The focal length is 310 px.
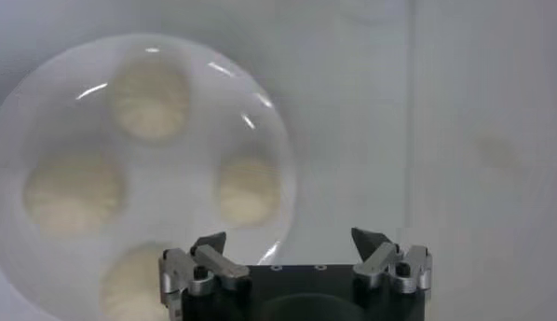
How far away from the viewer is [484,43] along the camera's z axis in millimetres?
538

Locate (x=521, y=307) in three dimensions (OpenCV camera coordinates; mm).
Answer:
(371, 224, 462)

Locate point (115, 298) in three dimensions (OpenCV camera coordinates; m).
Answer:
(-0.173, 0.146, 0.320)

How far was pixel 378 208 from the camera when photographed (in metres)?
0.489

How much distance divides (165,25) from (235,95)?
11.0 cm

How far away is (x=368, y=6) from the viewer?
0.477 metres

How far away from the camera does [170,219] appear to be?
1.140ft

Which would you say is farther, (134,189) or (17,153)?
(134,189)

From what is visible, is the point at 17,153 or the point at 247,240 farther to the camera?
the point at 247,240

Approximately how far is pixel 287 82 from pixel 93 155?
0.249m

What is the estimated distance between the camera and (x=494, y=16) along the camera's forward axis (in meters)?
0.529

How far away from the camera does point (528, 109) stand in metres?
0.497

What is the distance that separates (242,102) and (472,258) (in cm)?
43.2

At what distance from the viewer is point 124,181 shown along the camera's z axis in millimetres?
327

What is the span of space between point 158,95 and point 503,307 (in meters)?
0.575

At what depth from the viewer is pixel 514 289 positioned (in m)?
0.466

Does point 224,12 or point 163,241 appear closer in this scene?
point 163,241
